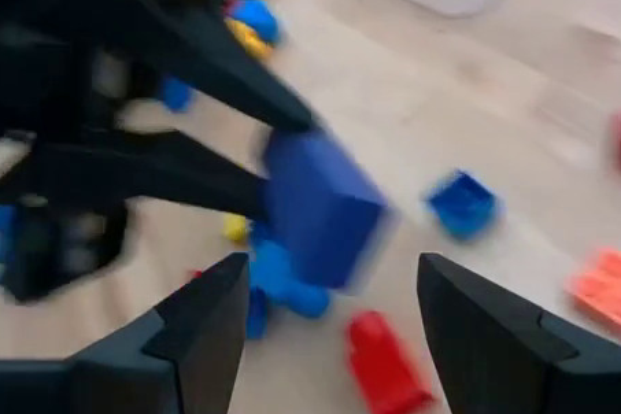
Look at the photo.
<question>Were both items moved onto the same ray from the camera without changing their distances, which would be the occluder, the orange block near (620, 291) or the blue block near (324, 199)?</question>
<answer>the blue block</answer>
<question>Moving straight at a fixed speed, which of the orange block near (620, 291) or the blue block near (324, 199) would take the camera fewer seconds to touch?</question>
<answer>the blue block</answer>
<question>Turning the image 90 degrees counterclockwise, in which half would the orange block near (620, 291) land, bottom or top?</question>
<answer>top</answer>
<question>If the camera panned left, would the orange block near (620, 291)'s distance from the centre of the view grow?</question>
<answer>yes</answer>
